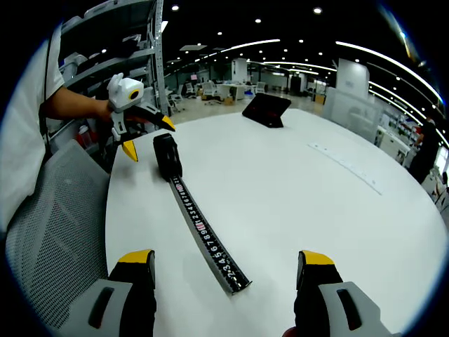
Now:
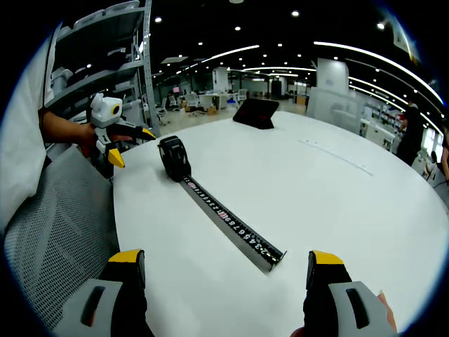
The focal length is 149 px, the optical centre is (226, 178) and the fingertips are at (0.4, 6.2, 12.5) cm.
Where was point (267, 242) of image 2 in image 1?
[236, 266]
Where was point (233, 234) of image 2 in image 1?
[204, 250]
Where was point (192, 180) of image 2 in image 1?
[181, 182]
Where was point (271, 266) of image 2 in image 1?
[233, 292]
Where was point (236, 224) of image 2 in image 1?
[211, 239]
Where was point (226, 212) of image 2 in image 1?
[204, 223]
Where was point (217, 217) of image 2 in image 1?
[193, 228]
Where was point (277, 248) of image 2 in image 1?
[244, 275]
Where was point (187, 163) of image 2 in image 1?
[178, 163]
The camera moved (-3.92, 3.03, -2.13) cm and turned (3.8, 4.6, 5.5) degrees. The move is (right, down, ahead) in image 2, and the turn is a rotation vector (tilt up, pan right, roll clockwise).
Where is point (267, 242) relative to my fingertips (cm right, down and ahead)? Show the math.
Same point in image 1: (236, 266)
Lens distortion: too large to triangulate
Depth ≈ 16.4 cm
Right of the camera ≈ 4.9 cm
Down from the camera ≈ 7.9 cm
From the fingertips = (right, down, depth) − fingertips = (4.9, 7.9, 16.4) − (0.4, 6.2, 12.5) = (4.5, 1.7, 3.9) cm
Is that point where the fingertips would close? no
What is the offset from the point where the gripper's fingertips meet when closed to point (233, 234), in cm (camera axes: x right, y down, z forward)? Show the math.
Same point in image 1: (204, 250)
Lens distortion: small
Without the rotation = (204, 250) rotated by (-3.8, -4.6, -5.5) degrees = (198, 266)
Shift in x = 198 − 233 = -35 px
Pixels from centre = 198 − 226 = -28 px
Depth = (focal length × move right − pixels from centre × move ahead) / shift = (149 × (-3.92) − (-28) × (-2.13)) / (-35) = (-584.08 − 59.64) / (-35) = -643.72 / (-35) = 18.4 cm
Right of the camera ≈ 0.9 cm
Down from the camera ≈ 7.4 cm
From the fingertips = (right, down, depth) − fingertips = (0.9, 7.4, 18.4) − (0.4, 6.2, 12.5) = (0.5, 1.2, 5.9) cm
Is that point where the fingertips would close? no
